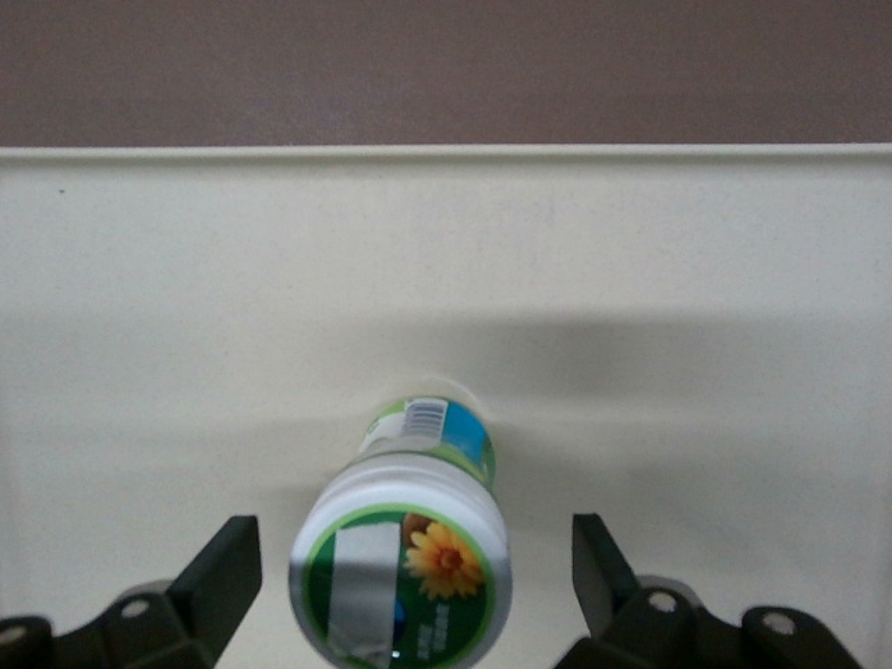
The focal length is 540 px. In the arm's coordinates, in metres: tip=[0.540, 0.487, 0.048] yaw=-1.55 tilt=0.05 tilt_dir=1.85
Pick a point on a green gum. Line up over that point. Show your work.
Green gum: at (406, 573)
Going straight down, the gripper lands at: (418, 519)
Offset right in the picture ≈ 0.000 m
Offset up in the picture ≈ 0.001 m
Picture right, in the arm's axes = (cos(yaw), sin(yaw)) = (cos(-1.55), sin(-1.55)) = (0.021, -1.000)
Picture up, in the arm's axes = (-sin(yaw), cos(yaw)) = (1.000, 0.021)
Move = offset right × picture right + offset up × picture up = 0.000 × (0.021, -1.000) + 0.001 × (1.000, 0.021) = (0.001, 0.000) m
Target = tip + move = (0.540, 0.487) + (0.001, 0.000) = (0.541, 0.487) m
Distance to move = √(0.001² + 0.000²) = 0.001 m
Lined up before moving (within 0.02 m)? 0.001 < 0.02, so yes
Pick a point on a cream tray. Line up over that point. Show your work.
Cream tray: at (209, 280)
Going straight down, the gripper lands at: (418, 519)
Offset right in the picture ≈ -0.083 m
Offset up in the picture ≈ 0.068 m
Picture right, in the arm's axes = (cos(yaw), sin(yaw)) = (cos(-1.55), sin(-1.55)) = (0.021, -1.000)
Picture up, in the arm's axes = (-sin(yaw), cos(yaw)) = (1.000, 0.021)
Move = offset right × picture right + offset up × picture up = -0.083 × (0.021, -1.000) + 0.068 × (1.000, 0.021) = (0.066, 0.084) m
Target = tip + move = (0.540, 0.487) + (0.066, 0.084) = (0.606, 0.571) m
Distance to move = √(0.066² + 0.084²) = 0.107 m
Lined up before moving (within 0.02 m)? 0.107 ≥ 0.02, so no
